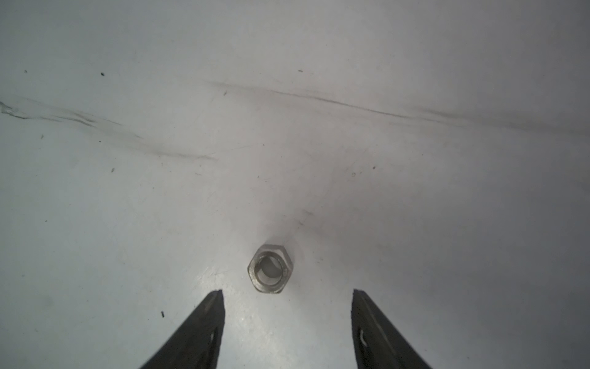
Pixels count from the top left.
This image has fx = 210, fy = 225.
### Can the hand, opened 1.4 centimetres, get around the nut at column 271, row 264?
No

### Estimate the camera's range to the nut at column 271, row 264. No need to be exact.
13 centimetres

